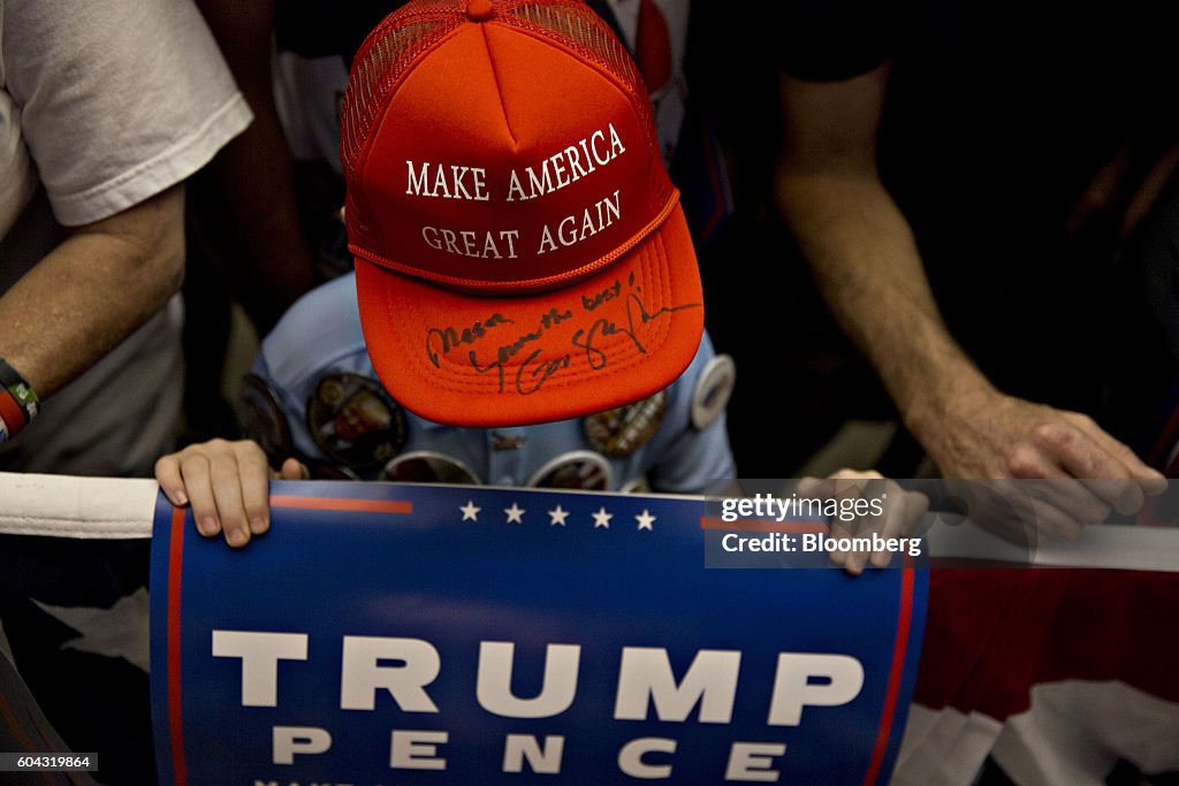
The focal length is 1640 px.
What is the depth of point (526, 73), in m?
0.830
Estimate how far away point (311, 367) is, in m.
1.024
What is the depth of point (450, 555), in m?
0.838
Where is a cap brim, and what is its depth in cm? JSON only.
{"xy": [538, 338], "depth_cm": 85.6}
